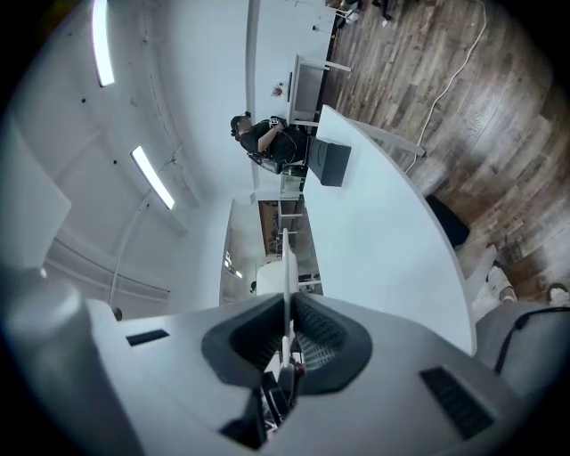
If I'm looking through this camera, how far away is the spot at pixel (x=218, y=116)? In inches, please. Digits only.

76

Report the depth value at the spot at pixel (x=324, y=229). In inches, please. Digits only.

24

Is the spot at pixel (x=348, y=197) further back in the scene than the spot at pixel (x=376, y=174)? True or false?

True

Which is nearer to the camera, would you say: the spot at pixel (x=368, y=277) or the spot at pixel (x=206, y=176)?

spot at pixel (x=368, y=277)

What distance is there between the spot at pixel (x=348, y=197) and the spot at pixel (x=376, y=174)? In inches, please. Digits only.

5

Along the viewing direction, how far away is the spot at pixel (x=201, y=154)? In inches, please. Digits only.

99

